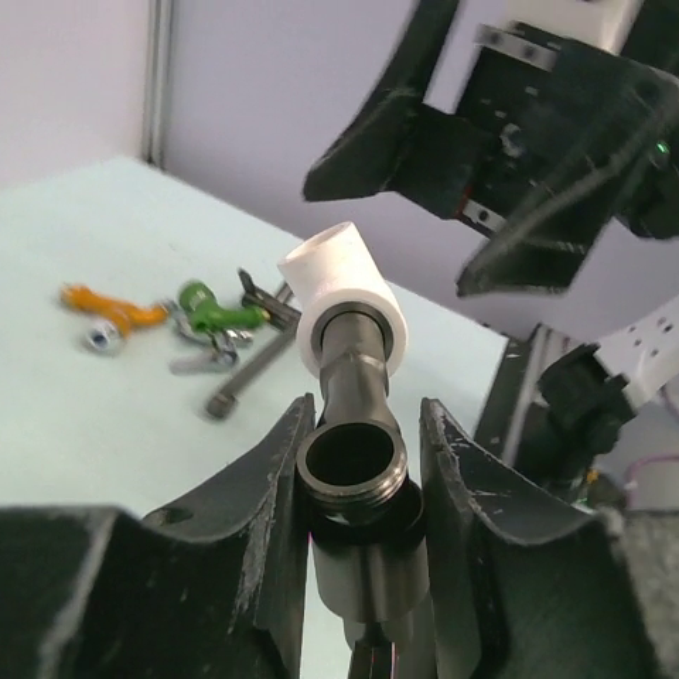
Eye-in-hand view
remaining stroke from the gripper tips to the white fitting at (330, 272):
6.2 cm
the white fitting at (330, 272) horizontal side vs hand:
left
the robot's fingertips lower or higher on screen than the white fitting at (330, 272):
lower
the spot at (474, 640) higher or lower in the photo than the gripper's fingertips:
lower
